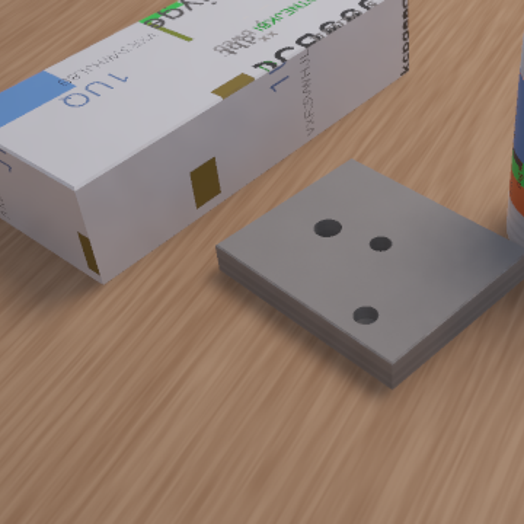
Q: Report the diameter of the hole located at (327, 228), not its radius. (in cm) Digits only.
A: 0.9
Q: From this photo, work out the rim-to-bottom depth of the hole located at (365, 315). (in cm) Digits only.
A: 0.5
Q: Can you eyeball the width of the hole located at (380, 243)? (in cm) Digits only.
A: 0.7
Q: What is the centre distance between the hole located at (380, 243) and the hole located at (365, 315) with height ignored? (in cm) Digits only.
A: 3.2
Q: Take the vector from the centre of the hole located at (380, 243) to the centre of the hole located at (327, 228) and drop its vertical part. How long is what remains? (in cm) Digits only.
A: 1.9
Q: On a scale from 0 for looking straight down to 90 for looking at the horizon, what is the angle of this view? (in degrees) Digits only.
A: 49
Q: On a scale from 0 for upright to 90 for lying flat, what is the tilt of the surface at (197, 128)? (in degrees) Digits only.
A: 0
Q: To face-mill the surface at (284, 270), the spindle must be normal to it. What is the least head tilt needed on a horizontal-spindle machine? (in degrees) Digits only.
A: 90
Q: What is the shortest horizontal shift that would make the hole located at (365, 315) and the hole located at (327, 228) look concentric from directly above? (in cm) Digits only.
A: 4.2
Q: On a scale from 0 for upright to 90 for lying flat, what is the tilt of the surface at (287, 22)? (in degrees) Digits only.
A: 90
